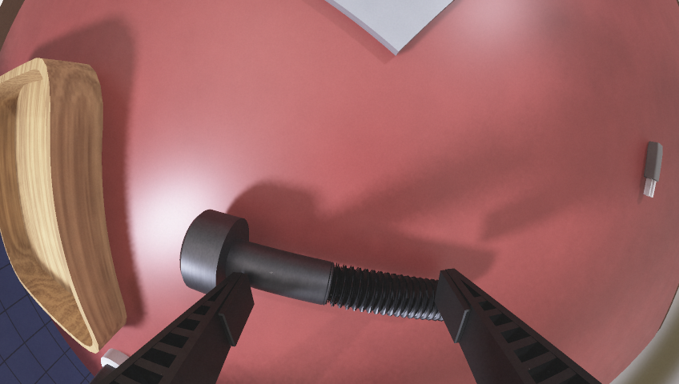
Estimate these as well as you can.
In this image, is the bolt less than 0.9 cm from the tips of the fingers? -> no
Give the sideways, vertical and forward/back distances from the fingertips to pixel (227, 126). Round it. Reply in plain English. -> To land the fingertips on pixel (227, 126), translate the gripper 5 cm left, 6 cm up and 3 cm forward.
Give the two-axis move, ignoring depth, that centers the gripper on pixel (607, 174). Round it. Reply in plain English. -> The alignment correction needed for pixel (607, 174) in the gripper frame is 18 cm right and 4 cm up.
What distance along the pointing axis separates the jaws from pixel (439, 205)? Round it. Reply in plain English. -> Pixel (439, 205) lies ahead of the gripper tips, along the gripper axis, by 3 cm.
Estimate the distance between the camera and pixel (607, 174). Round it. Reply in plain English. -> From the viewpoint of this photo, pixel (607, 174) is 11 cm away.
For a straight-on approach to pixel (439, 205), what lateral and vertical repositioning does the gripper need first? Round it. Reply in plain English. -> For a straight-on approach to pixel (439, 205), shift the end effector 5 cm right and 2 cm up.
